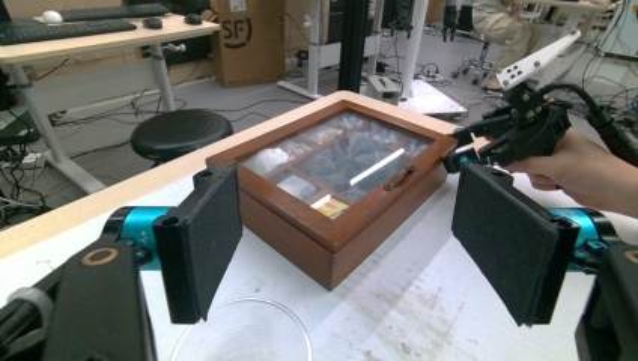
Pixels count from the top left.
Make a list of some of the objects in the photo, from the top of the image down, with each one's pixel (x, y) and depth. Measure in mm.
black computer mouse: [193, 18], 1424 mm
black computer mouse: [155, 23], 1324 mm
black keyboard: [35, 33], 1108 mm
cardboard box: [249, 45], 2503 mm
white desk: [321, 54], 2338 mm
white desk: [51, 95], 1417 mm
black round stool: [169, 136], 1002 mm
brown wooden box: [274, 202], 313 mm
white desk: [420, 295], 305 mm

